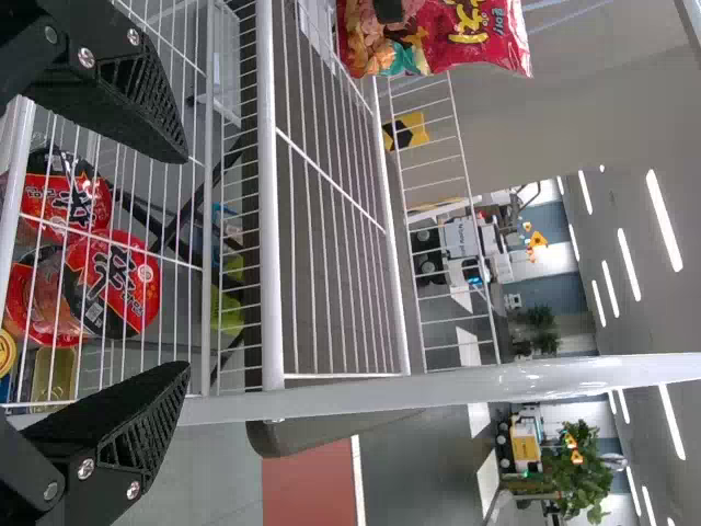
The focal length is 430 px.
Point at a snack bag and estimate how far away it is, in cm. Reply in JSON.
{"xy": [449, 33], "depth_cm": 47.6}
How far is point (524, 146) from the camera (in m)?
1.86
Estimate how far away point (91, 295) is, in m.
0.52
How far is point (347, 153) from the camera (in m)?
0.44
